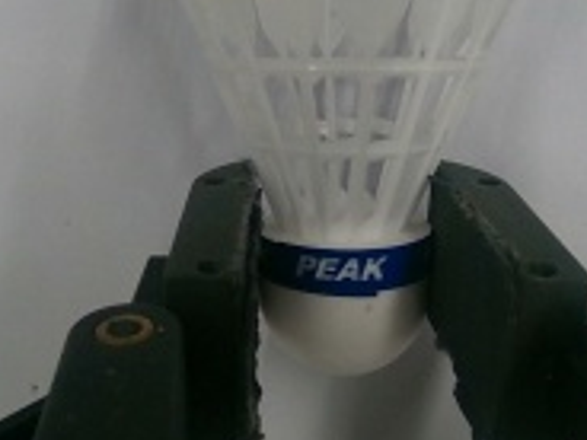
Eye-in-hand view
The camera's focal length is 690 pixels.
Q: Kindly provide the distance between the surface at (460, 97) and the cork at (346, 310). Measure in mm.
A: 30 millimetres
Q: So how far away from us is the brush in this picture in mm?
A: I'd need a view that shows the brush, and this one doesn't.
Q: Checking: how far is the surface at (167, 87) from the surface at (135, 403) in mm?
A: 88 millimetres
